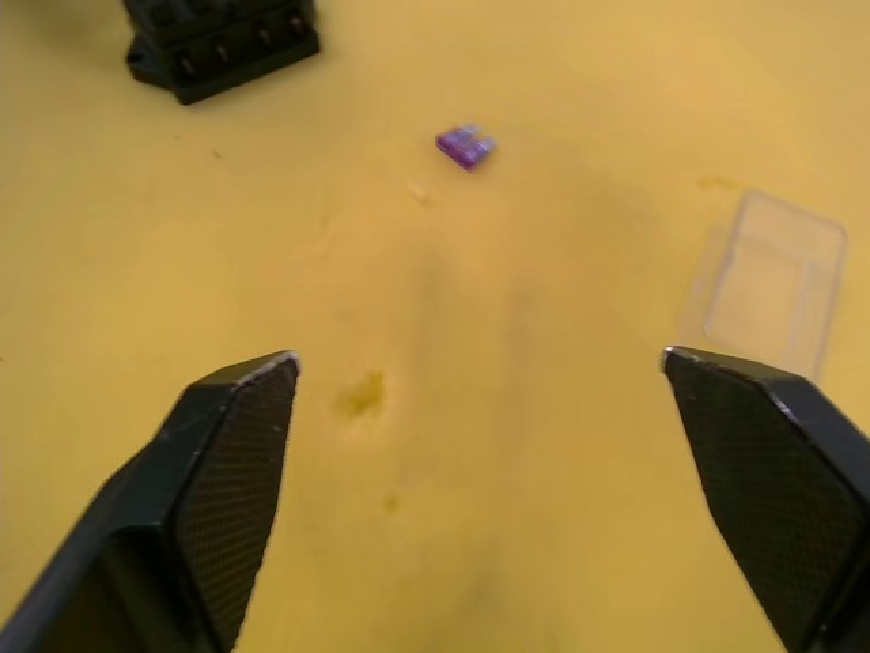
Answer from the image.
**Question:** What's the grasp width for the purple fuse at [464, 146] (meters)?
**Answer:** 0.019 metres.

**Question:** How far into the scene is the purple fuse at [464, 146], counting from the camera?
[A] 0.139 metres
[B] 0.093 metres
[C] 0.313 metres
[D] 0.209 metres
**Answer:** D

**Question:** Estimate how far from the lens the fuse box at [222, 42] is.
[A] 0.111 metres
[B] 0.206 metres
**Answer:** B

